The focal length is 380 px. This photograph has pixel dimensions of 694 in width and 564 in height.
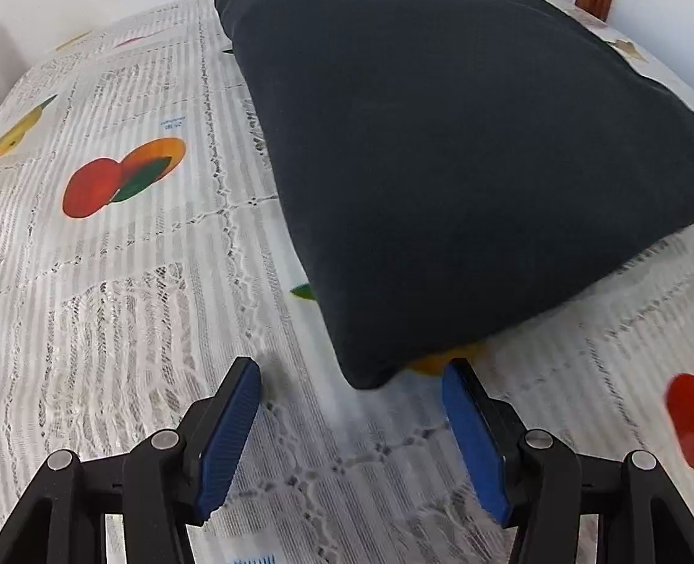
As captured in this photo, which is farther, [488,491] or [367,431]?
[367,431]

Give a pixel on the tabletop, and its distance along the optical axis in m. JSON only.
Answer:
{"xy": [123, 272], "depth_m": 0.147}

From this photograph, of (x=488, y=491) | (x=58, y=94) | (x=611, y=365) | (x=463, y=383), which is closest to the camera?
(x=488, y=491)

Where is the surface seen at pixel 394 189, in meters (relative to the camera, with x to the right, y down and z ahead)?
(0.014, -0.028, 0.113)

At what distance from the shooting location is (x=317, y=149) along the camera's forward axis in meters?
0.12

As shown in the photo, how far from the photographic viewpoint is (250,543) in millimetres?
94

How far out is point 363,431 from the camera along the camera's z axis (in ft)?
0.38

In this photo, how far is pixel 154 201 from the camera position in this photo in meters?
0.17

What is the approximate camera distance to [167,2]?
355 mm

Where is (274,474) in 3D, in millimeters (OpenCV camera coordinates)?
(-23, 60, 107)

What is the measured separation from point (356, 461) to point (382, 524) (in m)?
0.02

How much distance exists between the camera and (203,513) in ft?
0.21

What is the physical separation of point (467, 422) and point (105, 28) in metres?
0.54

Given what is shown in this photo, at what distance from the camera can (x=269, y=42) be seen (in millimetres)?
160

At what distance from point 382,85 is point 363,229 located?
6.6 centimetres

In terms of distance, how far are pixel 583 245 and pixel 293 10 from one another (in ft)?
0.59

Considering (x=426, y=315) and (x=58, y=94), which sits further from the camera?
(x=58, y=94)

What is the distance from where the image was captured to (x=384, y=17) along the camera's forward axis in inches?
6.18
